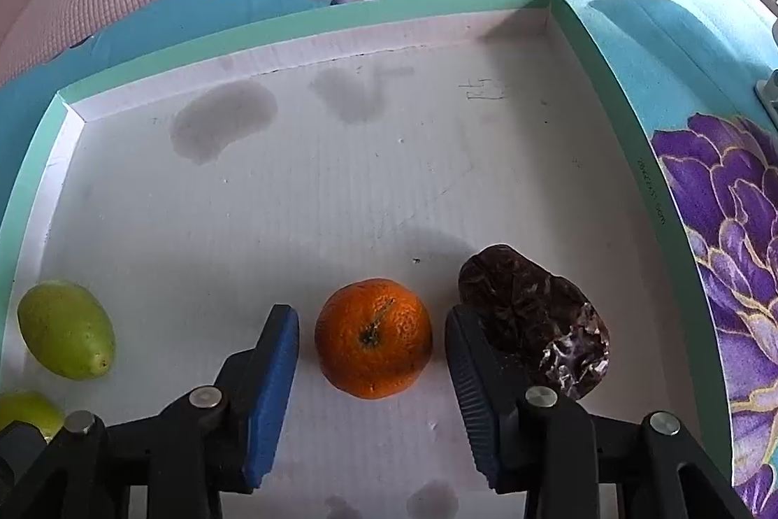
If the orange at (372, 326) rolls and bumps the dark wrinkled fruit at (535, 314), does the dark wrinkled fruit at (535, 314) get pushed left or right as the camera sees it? right
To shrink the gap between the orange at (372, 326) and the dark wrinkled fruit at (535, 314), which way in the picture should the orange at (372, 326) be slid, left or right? right
